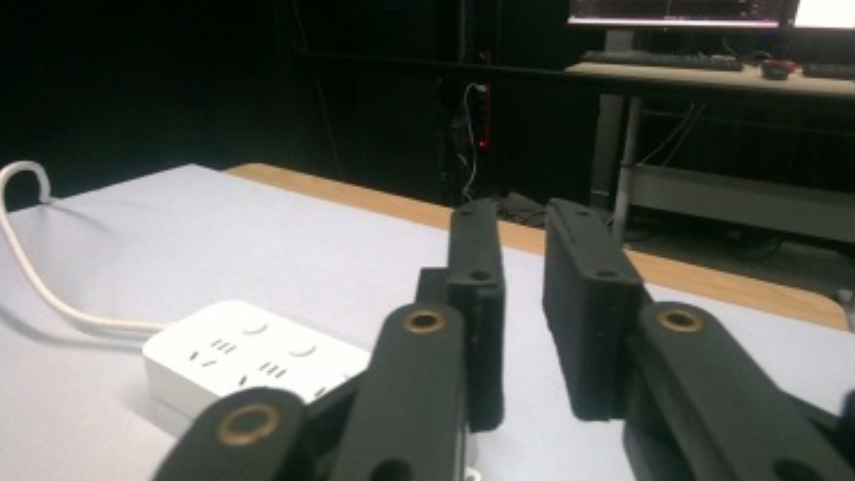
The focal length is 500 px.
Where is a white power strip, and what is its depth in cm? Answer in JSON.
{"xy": [235, 348], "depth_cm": 30.0}
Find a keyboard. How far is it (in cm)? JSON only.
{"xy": [601, 56], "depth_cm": 153.7}
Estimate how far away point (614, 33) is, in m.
1.734
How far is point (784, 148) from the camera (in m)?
1.909
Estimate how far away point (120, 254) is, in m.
0.475
